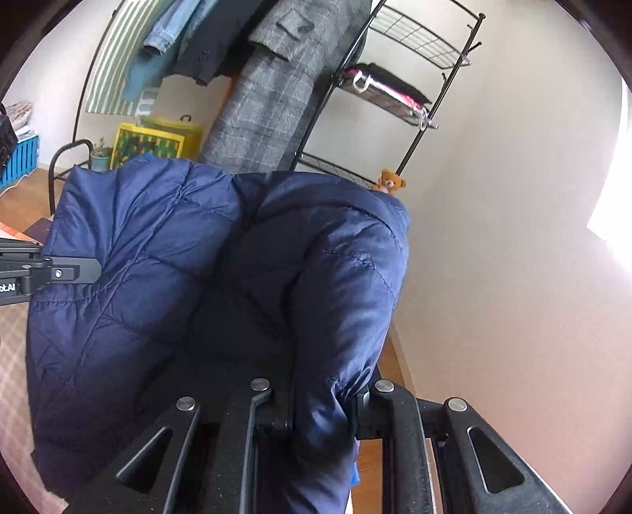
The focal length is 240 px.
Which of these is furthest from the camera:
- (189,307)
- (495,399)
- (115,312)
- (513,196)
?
(513,196)

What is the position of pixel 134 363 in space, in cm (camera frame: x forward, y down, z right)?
(10.3, 5.2, -10.6)

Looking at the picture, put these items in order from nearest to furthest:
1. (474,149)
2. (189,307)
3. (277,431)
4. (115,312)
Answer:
(277,431)
(115,312)
(189,307)
(474,149)

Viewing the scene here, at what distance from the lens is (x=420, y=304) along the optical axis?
3.311 feet

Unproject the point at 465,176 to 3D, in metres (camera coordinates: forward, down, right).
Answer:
(0.895, -0.441, 0.674)

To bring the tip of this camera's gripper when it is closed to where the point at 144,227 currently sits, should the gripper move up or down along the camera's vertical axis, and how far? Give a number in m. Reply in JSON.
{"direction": "up", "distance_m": 0.069}

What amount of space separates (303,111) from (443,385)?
1008mm

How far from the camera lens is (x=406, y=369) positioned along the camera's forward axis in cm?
94.0

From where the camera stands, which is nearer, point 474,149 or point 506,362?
point 506,362

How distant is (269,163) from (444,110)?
0.981 meters

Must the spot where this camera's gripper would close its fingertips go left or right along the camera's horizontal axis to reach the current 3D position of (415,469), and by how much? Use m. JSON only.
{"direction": "right", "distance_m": 0.020}

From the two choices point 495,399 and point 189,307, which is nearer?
point 189,307

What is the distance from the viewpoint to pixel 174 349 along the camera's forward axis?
124 millimetres

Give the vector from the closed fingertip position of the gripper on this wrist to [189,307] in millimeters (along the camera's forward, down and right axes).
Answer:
(12, -14, -85)

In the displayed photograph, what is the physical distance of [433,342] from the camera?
0.856 metres

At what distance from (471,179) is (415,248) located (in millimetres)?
451

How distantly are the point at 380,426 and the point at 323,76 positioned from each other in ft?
2.634

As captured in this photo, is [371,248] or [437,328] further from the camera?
[437,328]

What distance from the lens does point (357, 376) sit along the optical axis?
8.1cm

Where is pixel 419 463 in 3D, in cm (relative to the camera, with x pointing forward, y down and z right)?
(3.8, 4.3, 2.3)

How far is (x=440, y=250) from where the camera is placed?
0.974 meters

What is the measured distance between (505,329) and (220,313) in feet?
2.565

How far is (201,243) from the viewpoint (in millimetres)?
157

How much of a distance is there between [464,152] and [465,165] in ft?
0.294

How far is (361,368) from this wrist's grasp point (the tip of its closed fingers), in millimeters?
48

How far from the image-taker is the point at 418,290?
41.20 inches

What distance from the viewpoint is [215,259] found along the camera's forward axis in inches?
6.36
